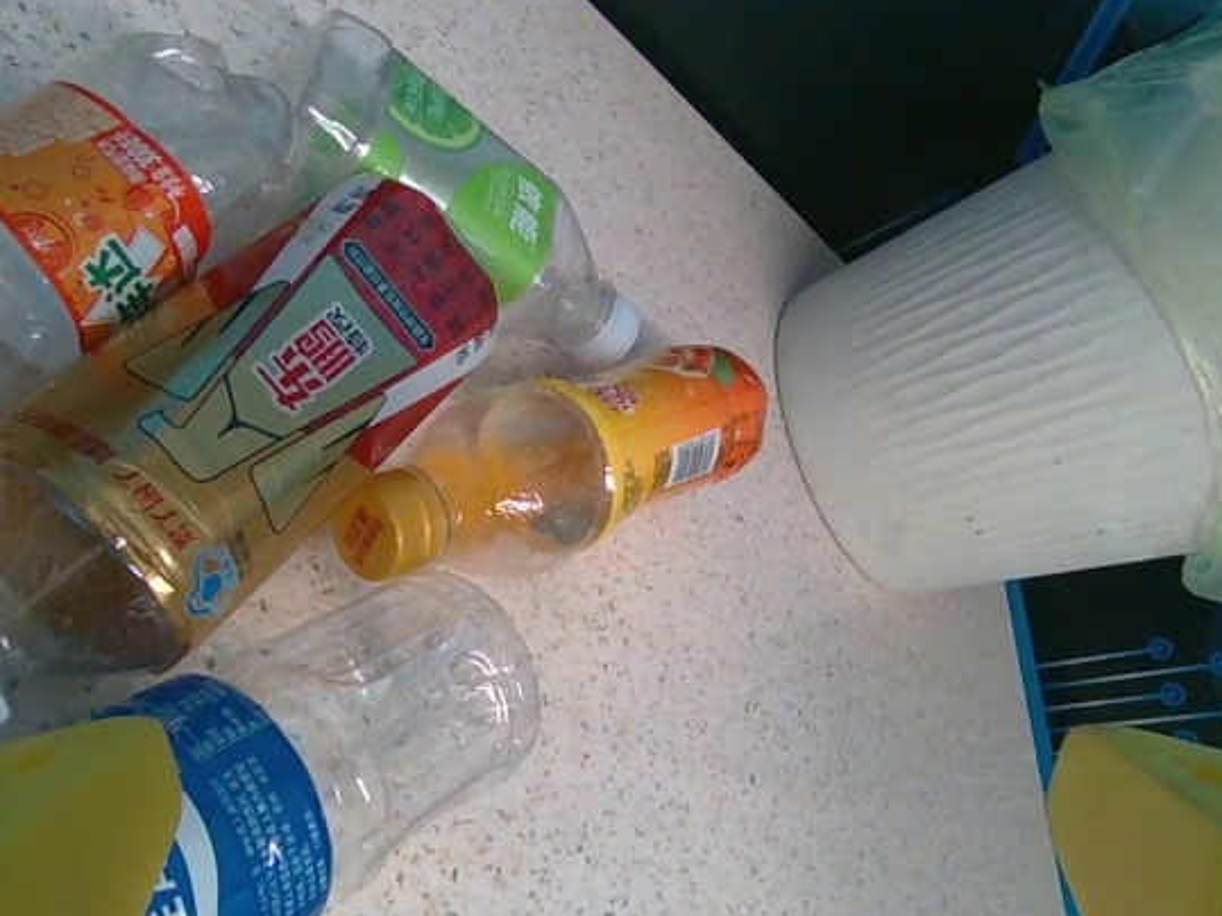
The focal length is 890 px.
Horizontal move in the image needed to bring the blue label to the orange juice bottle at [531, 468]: right.
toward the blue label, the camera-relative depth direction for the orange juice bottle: closer
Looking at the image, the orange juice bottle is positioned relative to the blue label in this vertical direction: up.
